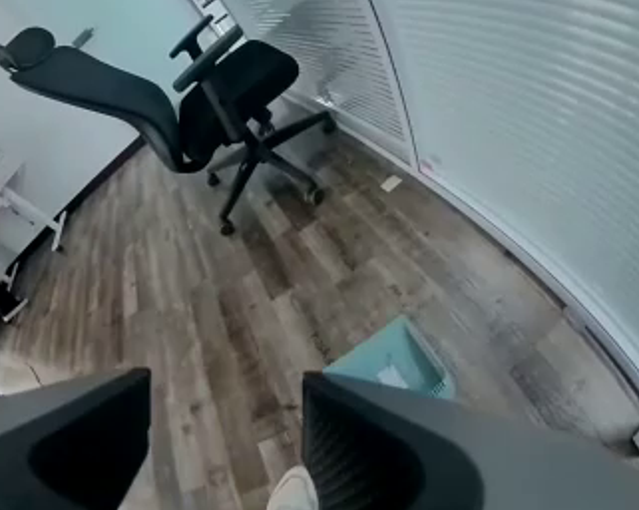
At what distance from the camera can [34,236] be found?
2145mm

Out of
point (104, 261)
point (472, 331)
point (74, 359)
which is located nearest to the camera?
point (472, 331)

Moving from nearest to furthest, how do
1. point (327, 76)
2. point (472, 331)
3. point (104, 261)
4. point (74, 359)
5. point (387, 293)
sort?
point (472, 331) → point (387, 293) → point (327, 76) → point (74, 359) → point (104, 261)

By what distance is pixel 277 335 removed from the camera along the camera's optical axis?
0.906 meters

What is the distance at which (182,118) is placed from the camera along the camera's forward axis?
103.1cm

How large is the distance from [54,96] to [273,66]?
67.0 cm

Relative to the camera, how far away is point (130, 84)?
841 millimetres

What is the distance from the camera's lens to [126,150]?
7.221ft

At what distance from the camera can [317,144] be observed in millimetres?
1307

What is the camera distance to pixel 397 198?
3.310 feet

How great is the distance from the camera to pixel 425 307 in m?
0.806

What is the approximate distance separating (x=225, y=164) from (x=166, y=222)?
18.86 inches

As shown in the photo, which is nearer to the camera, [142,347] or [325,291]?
[325,291]

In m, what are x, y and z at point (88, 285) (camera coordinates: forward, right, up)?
(1.462, -1.372, -0.221)

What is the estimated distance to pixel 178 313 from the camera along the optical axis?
109.4 centimetres

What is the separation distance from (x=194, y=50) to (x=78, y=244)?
1.778 metres

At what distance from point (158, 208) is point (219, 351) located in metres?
1.079

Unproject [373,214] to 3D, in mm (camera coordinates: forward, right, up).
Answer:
(1012, 178, 132)

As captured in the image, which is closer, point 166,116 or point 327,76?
point 166,116

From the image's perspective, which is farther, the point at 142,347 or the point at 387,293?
the point at 142,347

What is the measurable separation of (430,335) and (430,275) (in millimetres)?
162

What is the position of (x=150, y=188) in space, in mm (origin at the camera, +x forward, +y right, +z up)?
(1770, -1127, 451)

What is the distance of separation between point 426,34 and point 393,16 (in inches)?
3.66
